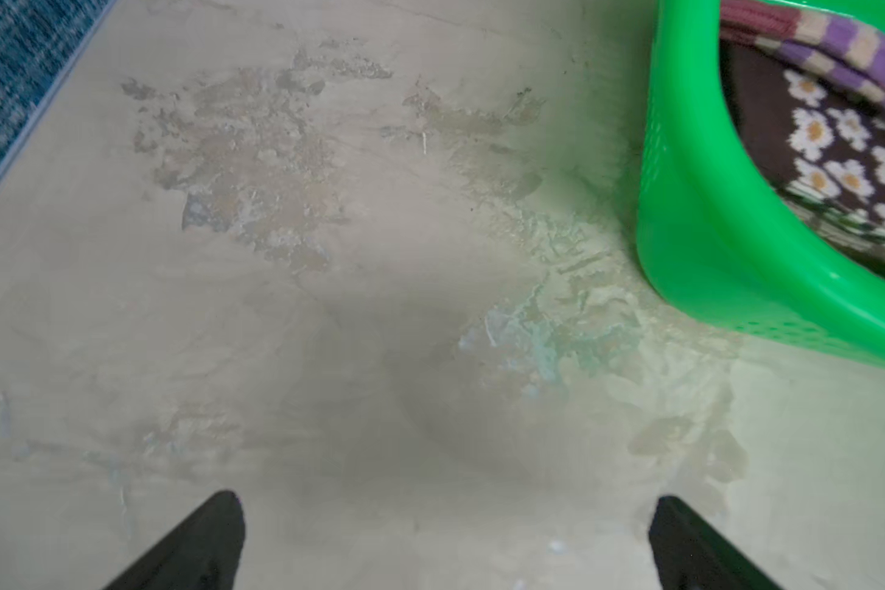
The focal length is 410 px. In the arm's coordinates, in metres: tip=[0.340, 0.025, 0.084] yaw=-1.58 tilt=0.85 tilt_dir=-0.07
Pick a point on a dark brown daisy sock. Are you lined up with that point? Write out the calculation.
Dark brown daisy sock: at (881, 185)
Spot straight below the gripper: (447, 495)
Error right in the image: about 0.171 m
Error up in the image: about 0.108 m
Image right, in the arm's axes = (cos(yaw), sin(yaw)) = (cos(-1.58), sin(-1.58)) = (-0.009, -1.000)
Image up, in the arm's axes = (-sin(yaw), cos(yaw)) = (1.000, -0.009)
Move = error right * image right + error up * image up = 0.171 * (-0.009, -1.000) + 0.108 * (1.000, -0.009) = (0.106, -0.172) m
New position = tip + move = (0.340, 0.025) + (0.106, -0.172) = (0.446, -0.147) m
Length of the move = sqrt(0.106^2 + (-0.172)^2) = 0.202 m
Lined up (within 0.02 m)? 0.202 >= 0.02, so no
